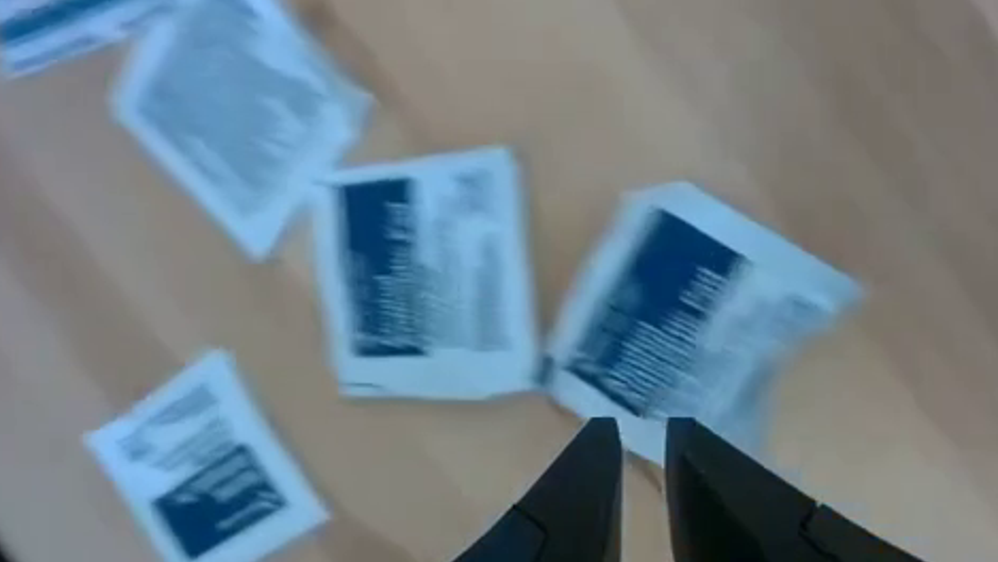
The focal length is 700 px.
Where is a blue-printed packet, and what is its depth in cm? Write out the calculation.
Location: (701, 299)
Opposite edges: (584, 270), (768, 380)
Size in the image = √((768 - 584)² + (380 - 270)²) = 214 px
Physical size ≈ 4.1 cm
Depth = focal length × physical size / size in the image = 700 × 4.1 / 214 = 13.4 cm
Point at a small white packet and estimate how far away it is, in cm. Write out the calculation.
Location: (222, 501)
Opposite edges: (153, 392), (261, 556)
Size in the image = √((261 - 153)² + (556 - 392)²) = 196 px
Physical size ≈ 4.9 cm
Depth = focal length × physical size / size in the image = 700 × 4.9 / 196 = 17.5 cm
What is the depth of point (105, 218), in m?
0.165
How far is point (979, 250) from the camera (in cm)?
11.5
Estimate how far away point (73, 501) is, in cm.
19.1
